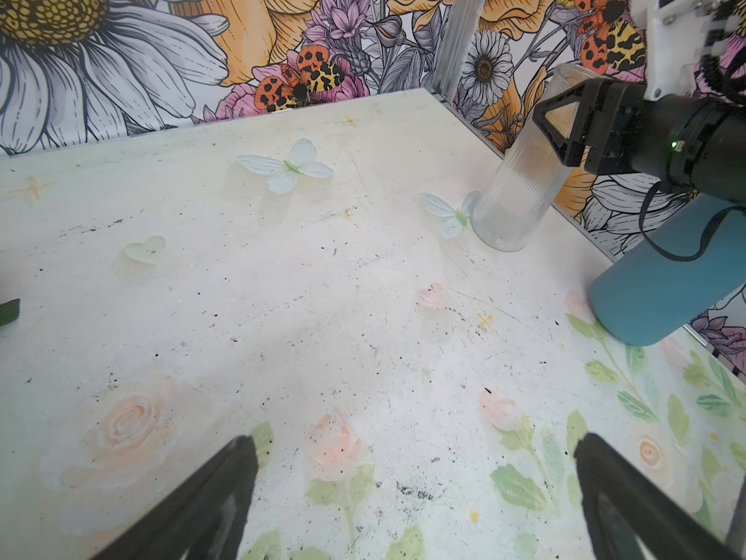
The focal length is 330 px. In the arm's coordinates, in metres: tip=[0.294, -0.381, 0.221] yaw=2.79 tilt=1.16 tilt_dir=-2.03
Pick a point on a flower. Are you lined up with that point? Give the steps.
Flower: at (336, 443)
Going straight down, the gripper lands at: (349, 520)
Offset right in the image ≈ -0.017 m
Offset up in the image ≈ 0.049 m
Image right, in the arm's axes = (cos(yaw), sin(yaw)) = (cos(2.79), sin(2.79)) = (-0.939, 0.344)
Image up, in the arm's axes = (-sin(yaw), cos(yaw)) = (-0.344, -0.939)
Move = offset right * image right + offset up * image up = -0.017 * (-0.939, 0.344) + 0.049 * (-0.344, -0.939) = (-0.001, -0.052) m
Target = tip + move = (0.294, -0.381) + (-0.001, -0.052) = (0.293, -0.433) m
Distance to move = sqrt((-0.001)^2 + (-0.052)^2) = 0.052 m
Lined up (within 0.02 m)? 0.052 >= 0.02, so no
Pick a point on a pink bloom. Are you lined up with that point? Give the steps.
Pink bloom: at (499, 410)
Going straight down, the gripper lands at: (349, 520)
Offset right in the image ≈ 0.137 m
Offset up in the image ≈ 0.083 m
Image right, in the arm's axes = (cos(yaw), sin(yaw)) = (cos(2.79), sin(2.79)) = (-0.939, 0.344)
Image up, in the arm's axes = (-sin(yaw), cos(yaw)) = (-0.344, -0.939)
Move = offset right * image right + offset up * image up = 0.137 * (-0.939, 0.344) + 0.083 * (-0.344, -0.939) = (-0.157, -0.031) m
Target = tip + move = (0.294, -0.381) + (-0.157, -0.031) = (0.137, -0.412) m
Distance to move = sqrt((-0.157)^2 + (-0.031)^2) = 0.160 m
Lined up (within 0.02 m)? 0.160 >= 0.02, so no
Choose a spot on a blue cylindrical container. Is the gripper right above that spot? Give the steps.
Blue cylindrical container: at (649, 294)
Going straight down, the gripper lands at: (349, 520)
Offset right in the image ≈ 0.301 m
Offset up in the image ≈ 0.186 m
Image right, in the arm's axes = (cos(yaw), sin(yaw)) = (cos(2.79), sin(2.79)) = (-0.939, 0.344)
Image up, in the arm's axes = (-sin(yaw), cos(yaw)) = (-0.344, -0.939)
Move = offset right * image right + offset up * image up = 0.301 * (-0.939, 0.344) + 0.186 * (-0.344, -0.939) = (-0.347, -0.071) m
Target = tip + move = (0.294, -0.381) + (-0.347, -0.071) = (-0.053, -0.452) m
Distance to move = sqrt((-0.347)^2 + (-0.071)^2) = 0.354 m
Lined up (within 0.02 m)? 0.354 >= 0.02, so no
